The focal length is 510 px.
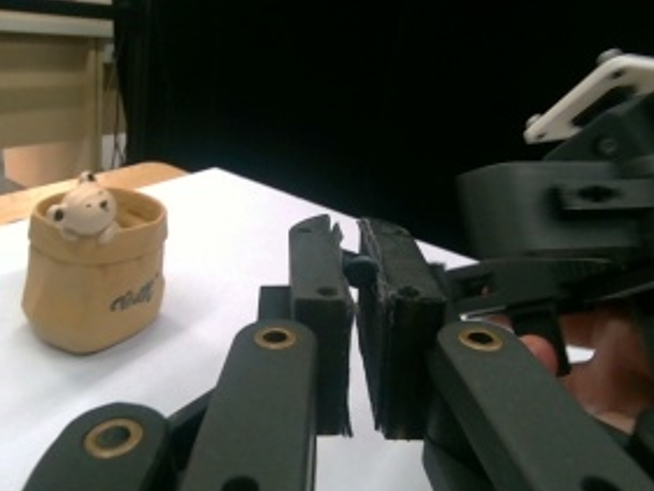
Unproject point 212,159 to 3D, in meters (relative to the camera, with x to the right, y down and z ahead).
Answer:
(-0.298, -0.224, 1.300)

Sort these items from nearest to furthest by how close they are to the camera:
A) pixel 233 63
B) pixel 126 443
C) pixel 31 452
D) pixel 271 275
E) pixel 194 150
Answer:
pixel 126 443
pixel 31 452
pixel 271 275
pixel 233 63
pixel 194 150

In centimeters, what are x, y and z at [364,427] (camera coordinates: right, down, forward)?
(2.0, 10.1, 28.1)

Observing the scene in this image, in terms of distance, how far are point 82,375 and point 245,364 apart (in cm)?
24.4

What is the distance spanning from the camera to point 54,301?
0.269 metres

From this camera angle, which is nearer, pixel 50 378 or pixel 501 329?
pixel 501 329

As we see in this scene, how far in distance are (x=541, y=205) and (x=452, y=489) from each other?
8.0cm

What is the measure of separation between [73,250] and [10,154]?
2.174 metres

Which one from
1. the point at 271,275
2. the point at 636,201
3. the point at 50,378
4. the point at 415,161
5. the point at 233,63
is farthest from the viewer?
the point at 233,63

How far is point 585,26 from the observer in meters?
0.770

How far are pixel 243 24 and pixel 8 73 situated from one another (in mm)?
820

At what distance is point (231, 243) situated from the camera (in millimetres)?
454

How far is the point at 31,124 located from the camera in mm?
1573

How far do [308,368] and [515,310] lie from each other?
0.154 metres

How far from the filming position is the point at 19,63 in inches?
57.72

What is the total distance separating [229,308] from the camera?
35.9 cm

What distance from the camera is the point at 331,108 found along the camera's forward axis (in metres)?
1.050

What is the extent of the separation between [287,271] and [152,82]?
3.809ft

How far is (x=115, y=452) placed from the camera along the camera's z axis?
0.054m

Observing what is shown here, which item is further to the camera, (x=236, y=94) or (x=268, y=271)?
(x=236, y=94)

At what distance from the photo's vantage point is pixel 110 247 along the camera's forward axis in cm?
26.6

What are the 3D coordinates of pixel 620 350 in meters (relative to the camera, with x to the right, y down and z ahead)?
(0.111, 0.040, 0.197)

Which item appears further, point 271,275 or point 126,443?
point 271,275
